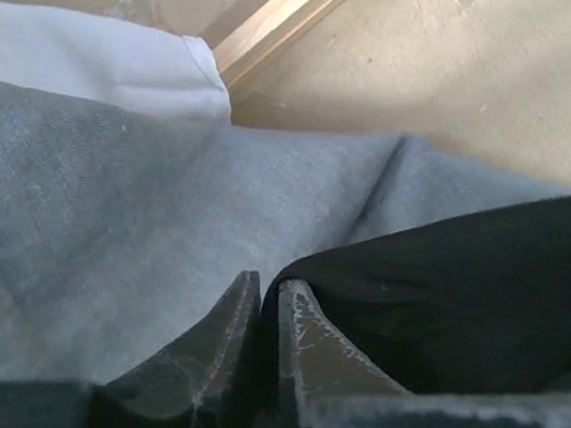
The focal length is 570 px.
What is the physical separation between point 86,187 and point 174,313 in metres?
0.048

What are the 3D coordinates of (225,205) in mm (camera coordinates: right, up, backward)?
(-22, 3, -210)

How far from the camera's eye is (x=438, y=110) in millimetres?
291

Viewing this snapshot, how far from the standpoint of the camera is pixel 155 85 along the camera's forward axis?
0.269 m

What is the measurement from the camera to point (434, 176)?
0.243 metres

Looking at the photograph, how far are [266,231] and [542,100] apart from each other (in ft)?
0.542

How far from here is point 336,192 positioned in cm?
22.8

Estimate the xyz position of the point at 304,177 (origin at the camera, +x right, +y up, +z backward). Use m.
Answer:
(0.008, 0.015, -0.225)

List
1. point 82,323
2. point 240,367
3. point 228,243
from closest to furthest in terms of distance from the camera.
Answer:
1. point 240,367
2. point 82,323
3. point 228,243

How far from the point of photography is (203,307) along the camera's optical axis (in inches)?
7.41

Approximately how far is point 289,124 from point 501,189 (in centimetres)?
11.8

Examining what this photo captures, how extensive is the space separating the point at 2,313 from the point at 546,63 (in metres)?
0.261

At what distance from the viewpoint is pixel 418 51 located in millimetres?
288

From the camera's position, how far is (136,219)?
7.14 inches

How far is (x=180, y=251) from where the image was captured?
19.3cm

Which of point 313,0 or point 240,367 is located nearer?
point 240,367

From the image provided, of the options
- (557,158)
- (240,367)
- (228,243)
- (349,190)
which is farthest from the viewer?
(557,158)

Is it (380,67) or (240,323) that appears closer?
(240,323)

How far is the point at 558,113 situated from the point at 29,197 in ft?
0.808

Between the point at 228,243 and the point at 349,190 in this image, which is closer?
the point at 228,243

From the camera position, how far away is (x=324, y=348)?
92 mm

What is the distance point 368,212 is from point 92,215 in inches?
4.69

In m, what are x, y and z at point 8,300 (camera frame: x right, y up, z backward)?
(-0.067, -0.021, -0.140)
